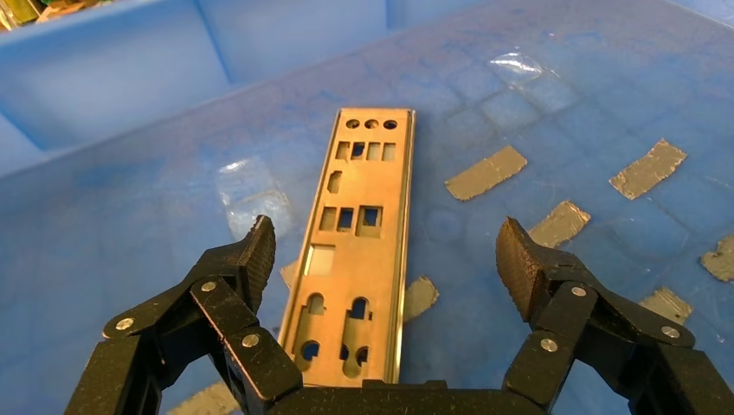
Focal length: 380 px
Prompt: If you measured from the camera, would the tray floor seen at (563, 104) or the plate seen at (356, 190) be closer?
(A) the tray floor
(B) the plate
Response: (B)

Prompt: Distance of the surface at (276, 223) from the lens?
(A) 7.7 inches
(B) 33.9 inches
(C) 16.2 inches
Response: (A)

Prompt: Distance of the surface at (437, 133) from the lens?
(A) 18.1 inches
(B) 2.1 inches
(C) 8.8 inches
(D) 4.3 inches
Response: (C)

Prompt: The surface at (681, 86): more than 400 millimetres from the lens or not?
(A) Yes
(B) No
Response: (B)

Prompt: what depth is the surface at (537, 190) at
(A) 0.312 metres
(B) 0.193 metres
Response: (B)

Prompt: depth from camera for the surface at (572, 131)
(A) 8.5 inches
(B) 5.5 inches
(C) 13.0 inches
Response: (A)

